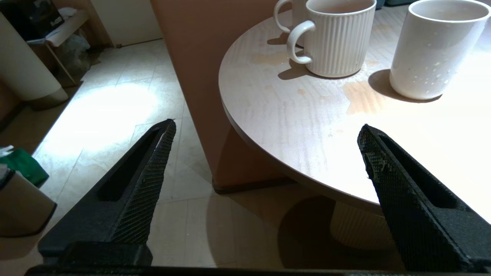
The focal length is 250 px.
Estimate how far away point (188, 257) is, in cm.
92.1
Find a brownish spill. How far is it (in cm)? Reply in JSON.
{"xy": [271, 59], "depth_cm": 45.2}
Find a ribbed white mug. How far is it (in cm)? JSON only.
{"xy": [338, 25], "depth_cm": 33.0}
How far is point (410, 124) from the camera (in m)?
0.297
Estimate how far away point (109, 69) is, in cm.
195.5
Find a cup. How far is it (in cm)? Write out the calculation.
Location: (444, 22)
Opposite edges: (402, 28), (463, 59)
Apparent span = √((463 - 402)² + (59 - 28)²) = 68 px
Actual span ≈ 7.5 cm
Distance from the camera = focal length × actual span / apparent span = 250 × 7.5 / 68 = 27.6 cm
